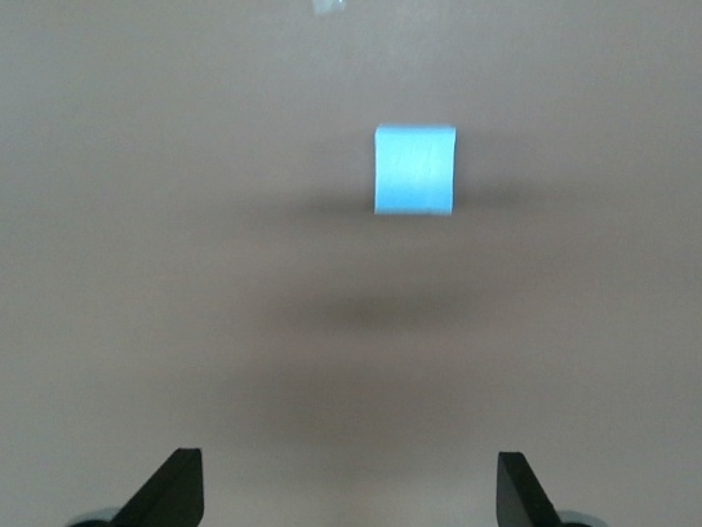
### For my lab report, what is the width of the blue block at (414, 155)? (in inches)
2.4 inches

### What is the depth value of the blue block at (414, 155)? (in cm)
39.8 centimetres

